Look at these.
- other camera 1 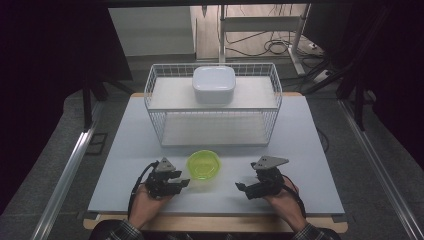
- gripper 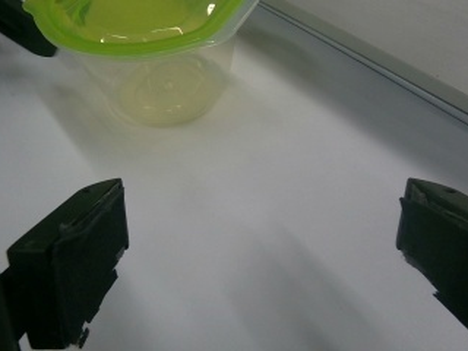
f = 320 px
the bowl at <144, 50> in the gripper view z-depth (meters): 0.13
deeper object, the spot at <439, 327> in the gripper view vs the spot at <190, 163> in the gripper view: spot at <190, 163> in the gripper view
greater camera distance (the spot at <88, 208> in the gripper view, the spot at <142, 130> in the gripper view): spot at <142, 130> in the gripper view
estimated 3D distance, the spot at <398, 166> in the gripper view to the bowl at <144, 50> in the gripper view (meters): 0.14
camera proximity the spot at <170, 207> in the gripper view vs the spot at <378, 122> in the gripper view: spot at <170, 207> in the gripper view
